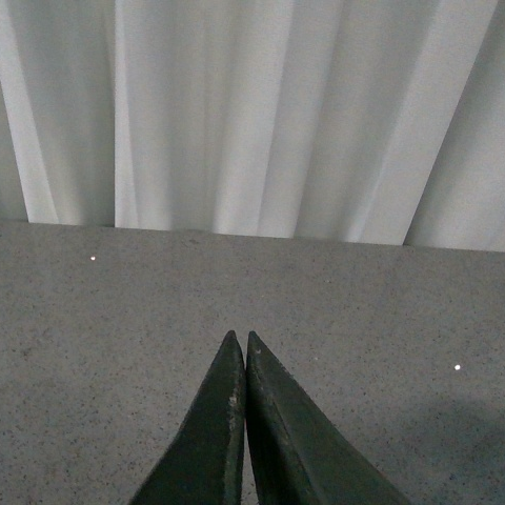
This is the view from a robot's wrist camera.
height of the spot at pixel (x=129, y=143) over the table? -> about 0.145 m
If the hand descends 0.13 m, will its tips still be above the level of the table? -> yes
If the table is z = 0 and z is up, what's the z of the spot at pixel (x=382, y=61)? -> about 0.252 m
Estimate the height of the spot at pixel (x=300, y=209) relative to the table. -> about 0.049 m
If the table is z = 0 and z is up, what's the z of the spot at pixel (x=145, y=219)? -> about 0.023 m
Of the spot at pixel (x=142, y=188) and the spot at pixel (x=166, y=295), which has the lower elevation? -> the spot at pixel (x=166, y=295)
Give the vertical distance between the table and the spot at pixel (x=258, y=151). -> about 0.141 m
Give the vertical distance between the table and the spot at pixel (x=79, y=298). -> about 0.000 m
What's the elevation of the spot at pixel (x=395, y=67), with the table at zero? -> about 0.248 m
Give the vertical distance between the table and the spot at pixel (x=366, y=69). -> about 0.243 m
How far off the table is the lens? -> about 0.318 m
